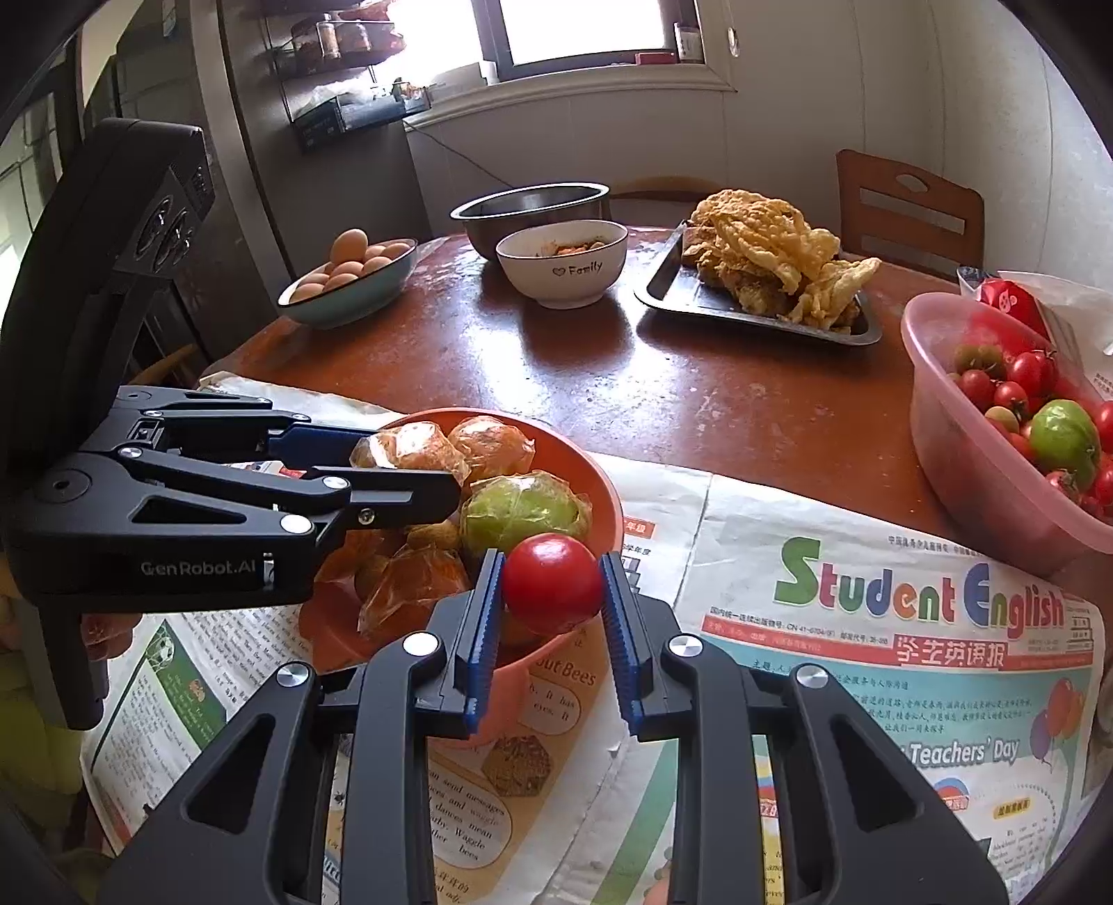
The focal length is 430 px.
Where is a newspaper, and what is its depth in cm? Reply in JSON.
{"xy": [869, 626], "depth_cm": 12.7}
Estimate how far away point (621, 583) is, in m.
0.102
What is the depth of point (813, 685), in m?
0.060
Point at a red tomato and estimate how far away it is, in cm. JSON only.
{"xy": [552, 583], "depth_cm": 10.5}
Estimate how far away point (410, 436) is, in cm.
16.2
